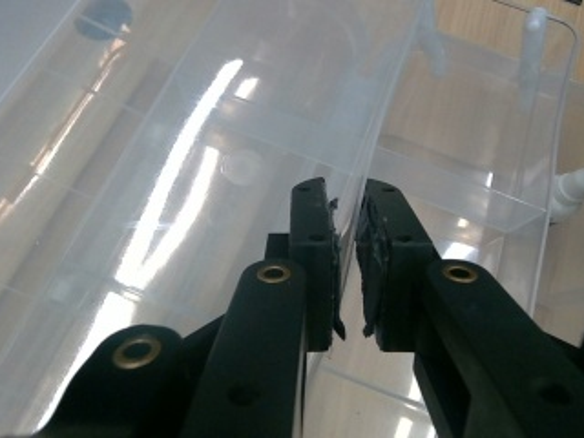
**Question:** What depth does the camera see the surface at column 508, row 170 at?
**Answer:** 31.7 centimetres

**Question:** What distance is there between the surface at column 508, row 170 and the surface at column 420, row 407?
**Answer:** 19.9 centimetres

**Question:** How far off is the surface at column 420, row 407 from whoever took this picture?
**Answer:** 25.7 centimetres

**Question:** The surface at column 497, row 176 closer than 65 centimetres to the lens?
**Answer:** Yes

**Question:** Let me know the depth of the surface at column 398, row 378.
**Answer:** 26.4 centimetres

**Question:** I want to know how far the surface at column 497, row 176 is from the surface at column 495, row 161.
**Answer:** 1.3 centimetres

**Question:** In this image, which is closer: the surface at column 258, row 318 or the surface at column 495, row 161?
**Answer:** The surface at column 258, row 318

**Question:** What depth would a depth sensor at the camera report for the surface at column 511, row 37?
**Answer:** 36.5 centimetres

